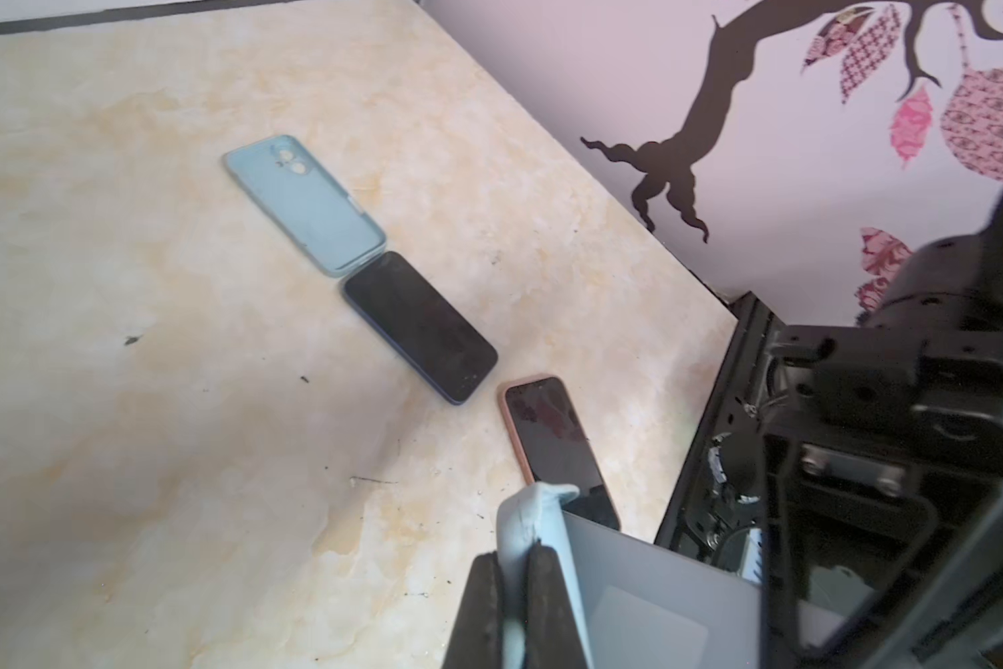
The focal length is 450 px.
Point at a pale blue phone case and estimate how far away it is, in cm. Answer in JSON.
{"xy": [283, 177], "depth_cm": 43.5}
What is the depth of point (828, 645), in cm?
12.0
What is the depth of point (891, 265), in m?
0.599
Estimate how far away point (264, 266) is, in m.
0.386
